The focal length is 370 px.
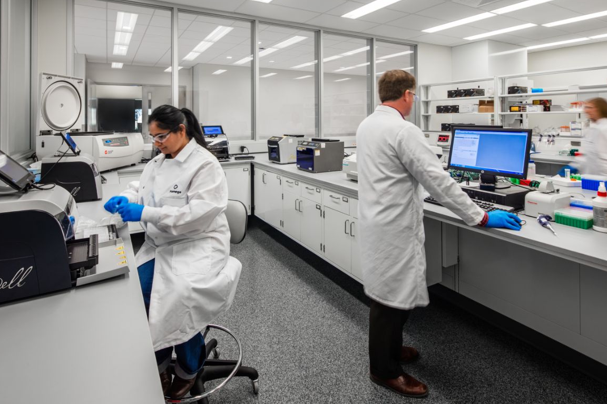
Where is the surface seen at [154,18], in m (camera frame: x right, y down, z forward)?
(-1.69, -2.08, 4.21)

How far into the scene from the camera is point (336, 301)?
246cm

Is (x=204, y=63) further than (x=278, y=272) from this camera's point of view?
Yes

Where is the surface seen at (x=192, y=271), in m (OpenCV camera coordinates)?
(-0.39, 0.24, 1.28)

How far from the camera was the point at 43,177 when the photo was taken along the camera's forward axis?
1.87 m

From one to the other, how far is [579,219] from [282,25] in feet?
14.1

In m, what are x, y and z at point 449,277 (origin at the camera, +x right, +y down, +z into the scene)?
(0.87, 0.45, 2.25)

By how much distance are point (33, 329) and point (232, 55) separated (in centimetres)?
476

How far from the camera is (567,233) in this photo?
1.47 m

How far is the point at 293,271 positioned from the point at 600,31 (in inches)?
254

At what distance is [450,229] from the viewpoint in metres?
2.14

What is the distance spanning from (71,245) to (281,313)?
1406 mm

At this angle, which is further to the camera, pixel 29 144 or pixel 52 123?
pixel 29 144

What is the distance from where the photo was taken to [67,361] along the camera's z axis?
2.20 feet

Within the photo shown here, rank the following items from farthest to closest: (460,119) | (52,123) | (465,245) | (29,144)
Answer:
(460,119) > (29,144) > (52,123) > (465,245)

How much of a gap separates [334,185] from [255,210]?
1.82 m

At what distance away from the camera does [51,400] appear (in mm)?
573

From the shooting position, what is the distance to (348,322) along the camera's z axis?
2174 millimetres

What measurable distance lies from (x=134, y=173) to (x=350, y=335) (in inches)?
98.9

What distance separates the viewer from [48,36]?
3404 millimetres

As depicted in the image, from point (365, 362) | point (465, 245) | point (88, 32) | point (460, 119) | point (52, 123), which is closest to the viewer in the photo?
point (365, 362)

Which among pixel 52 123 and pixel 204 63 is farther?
pixel 204 63

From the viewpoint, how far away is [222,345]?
76.1 inches
